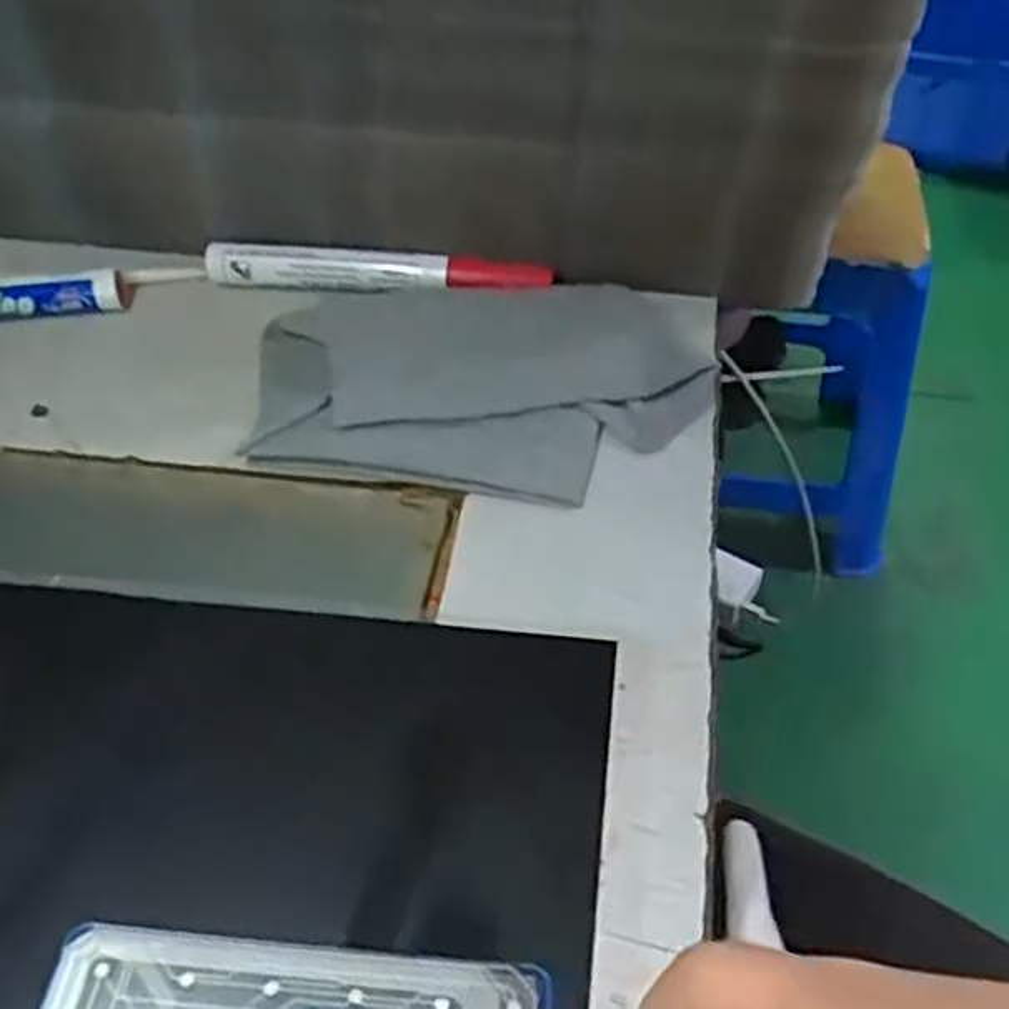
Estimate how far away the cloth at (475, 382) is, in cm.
35.8
